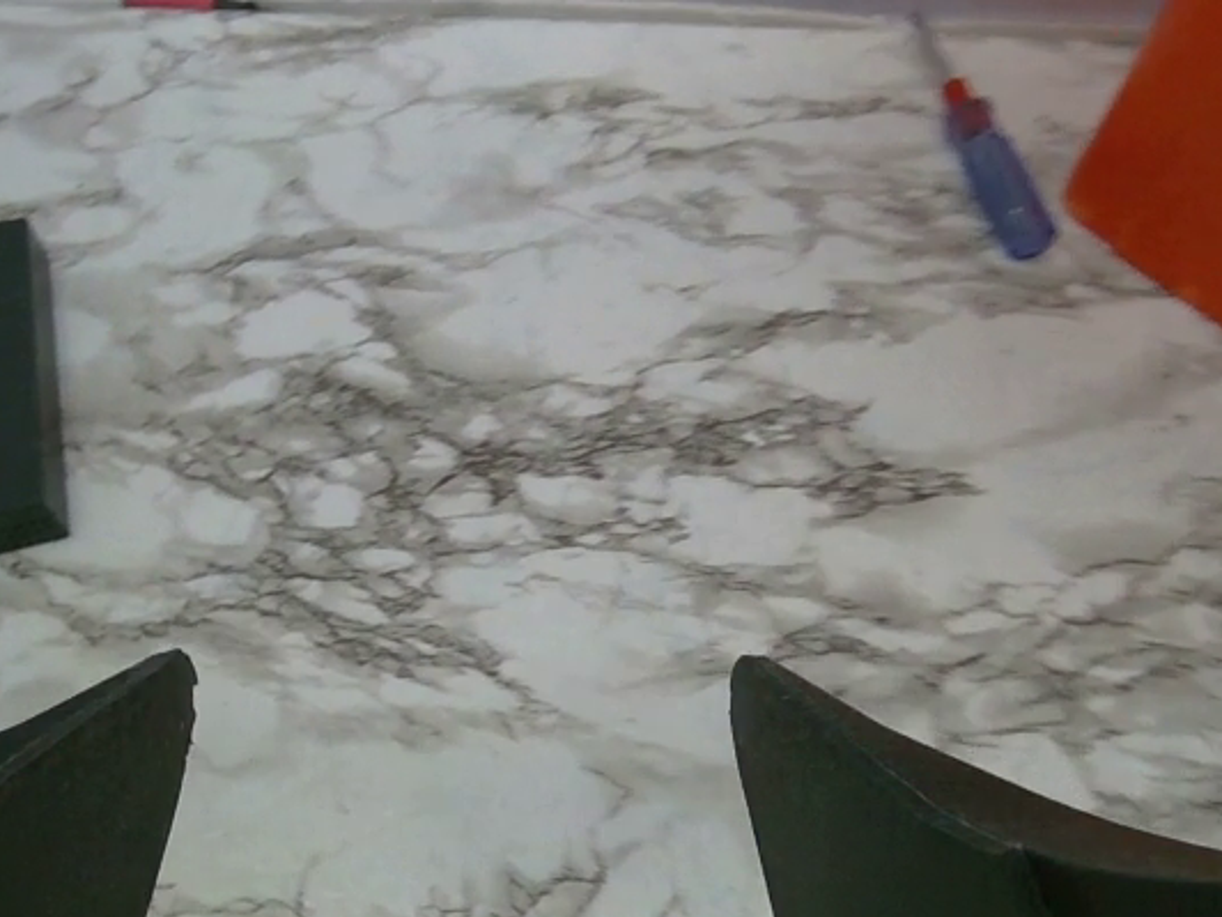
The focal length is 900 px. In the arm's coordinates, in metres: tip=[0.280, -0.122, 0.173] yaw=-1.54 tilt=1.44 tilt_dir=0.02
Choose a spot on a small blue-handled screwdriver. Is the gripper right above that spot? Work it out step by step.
Small blue-handled screwdriver: pixel (1002, 185)
Going straight down, the gripper lands at: (462, 890)
Gap right in the picture ≈ 0.254 m
Gap up in the picture ≈ 0.318 m
Picture right, in the arm's axes = (cos(yaw), sin(yaw)) = (cos(-1.54), sin(-1.54)) = (0.031, -1.000)
Picture up, in the arm's axes = (-sin(yaw), cos(yaw)) = (1.000, 0.031)
Move = gap right × picture right + gap up × picture up = 0.254 × (0.031, -1.000) + 0.318 × (1.000, 0.031) = (0.326, -0.244) m
Target = tip + move = (0.280, -0.122) + (0.326, -0.244) = (0.606, -0.366) m
Length of the move = √(0.326² + (-0.244)²) = 0.407 m
Lined up (within 0.02 m)? 0.407 ≥ 0.02, so no
